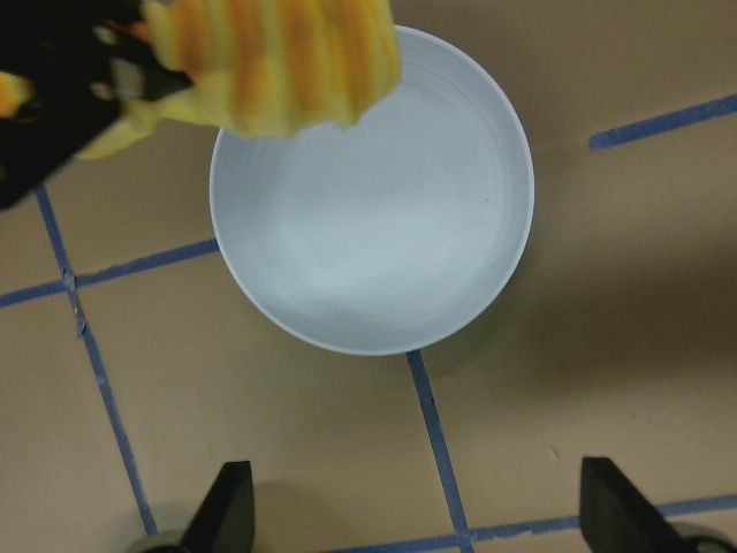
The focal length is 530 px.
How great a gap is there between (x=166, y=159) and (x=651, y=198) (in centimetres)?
31.5

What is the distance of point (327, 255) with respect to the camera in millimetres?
355

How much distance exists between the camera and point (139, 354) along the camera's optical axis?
397mm

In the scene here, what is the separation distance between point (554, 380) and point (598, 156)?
14.1 cm

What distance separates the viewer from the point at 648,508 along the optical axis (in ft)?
0.382

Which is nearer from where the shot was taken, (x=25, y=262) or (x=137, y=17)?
(x=137, y=17)

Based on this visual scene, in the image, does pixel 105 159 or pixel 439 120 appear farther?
pixel 105 159

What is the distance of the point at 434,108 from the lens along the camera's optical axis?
1.076ft

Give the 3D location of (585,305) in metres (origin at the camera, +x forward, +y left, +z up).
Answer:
(0.331, -0.133, -0.017)

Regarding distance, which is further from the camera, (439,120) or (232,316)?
(232,316)

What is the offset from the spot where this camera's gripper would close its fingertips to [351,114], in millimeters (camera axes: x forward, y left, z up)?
(38, 20, 118)

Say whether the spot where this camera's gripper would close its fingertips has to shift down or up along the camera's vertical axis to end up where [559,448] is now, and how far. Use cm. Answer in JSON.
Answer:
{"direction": "down", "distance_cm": 5.3}

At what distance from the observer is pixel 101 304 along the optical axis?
0.398 meters

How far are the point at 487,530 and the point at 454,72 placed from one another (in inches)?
11.75

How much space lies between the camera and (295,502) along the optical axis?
390mm

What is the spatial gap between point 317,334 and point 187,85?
0.194m

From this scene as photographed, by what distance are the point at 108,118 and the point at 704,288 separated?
1.059 feet

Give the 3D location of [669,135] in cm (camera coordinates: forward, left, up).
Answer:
(30.8, -17.2, 8.3)

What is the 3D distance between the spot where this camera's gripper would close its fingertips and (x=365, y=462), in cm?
22.7

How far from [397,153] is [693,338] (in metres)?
0.212

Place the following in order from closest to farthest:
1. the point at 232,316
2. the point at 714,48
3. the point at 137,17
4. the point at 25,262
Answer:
the point at 137,17 < the point at 714,48 < the point at 232,316 < the point at 25,262

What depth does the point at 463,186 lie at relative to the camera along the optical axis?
0.332 meters

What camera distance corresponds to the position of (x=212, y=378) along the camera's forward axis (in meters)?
0.389

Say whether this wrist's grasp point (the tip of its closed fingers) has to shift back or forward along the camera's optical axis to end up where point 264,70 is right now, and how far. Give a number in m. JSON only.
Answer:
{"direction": "forward", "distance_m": 0.023}

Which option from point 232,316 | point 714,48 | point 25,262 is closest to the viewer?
point 714,48

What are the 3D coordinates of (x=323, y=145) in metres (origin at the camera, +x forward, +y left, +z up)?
(0.346, 0.031, 0.086)

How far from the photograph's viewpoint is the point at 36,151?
5.08 inches
